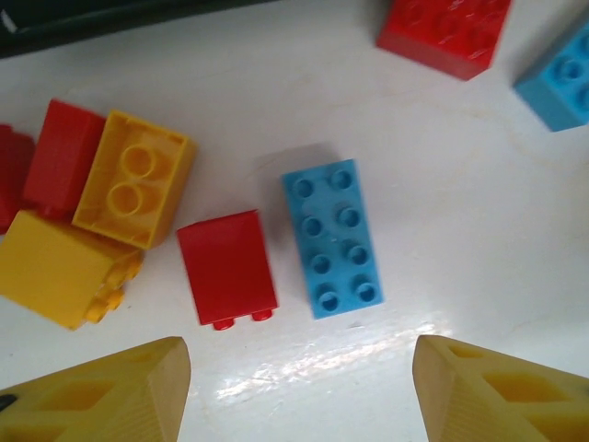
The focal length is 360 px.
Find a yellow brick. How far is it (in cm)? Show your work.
Location: (133, 180)
Endpoints: (116, 240), (155, 125)
Apparent span = √((155 − 116)² + (240 − 125)²) = 121 px
Actual span ≈ 4.7 cm
Distance = focal length × actual span ÷ apparent span = 360 × 4.7 ÷ 121 = 14.0 cm
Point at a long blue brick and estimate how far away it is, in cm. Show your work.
Location: (333, 238)
Endpoints: (317, 167), (350, 310)
Apparent span = √((350 − 317)² + (310 − 167)²) = 147 px
Actual span ≈ 6.2 cm
Distance = focal length × actual span ÷ apparent span = 360 × 6.2 ÷ 147 = 15.2 cm
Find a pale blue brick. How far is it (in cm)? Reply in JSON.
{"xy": [561, 77], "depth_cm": 15.3}
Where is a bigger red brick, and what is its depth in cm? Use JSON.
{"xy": [444, 31], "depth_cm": 15.0}
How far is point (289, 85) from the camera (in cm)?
16.6
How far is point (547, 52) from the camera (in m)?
0.171
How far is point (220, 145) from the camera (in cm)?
16.5
